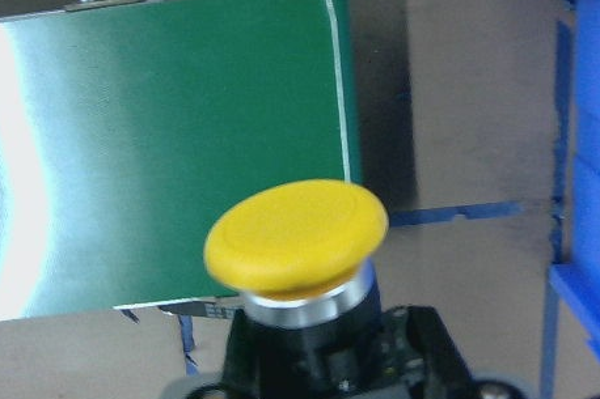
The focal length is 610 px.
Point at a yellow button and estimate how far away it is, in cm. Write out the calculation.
Position in the image: (300, 237)
Opposite edges: (205, 250), (386, 229)
Size in pixels = √((386 − 205)² + (250 − 229)²) = 182 px
Actual size ≈ 4.1 cm
Distance = focal length × actual size ÷ size in pixels = 610 × 4.1 ÷ 182 = 13.7 cm
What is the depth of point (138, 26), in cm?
27.0
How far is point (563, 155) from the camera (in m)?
0.366
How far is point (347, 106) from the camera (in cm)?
28.6
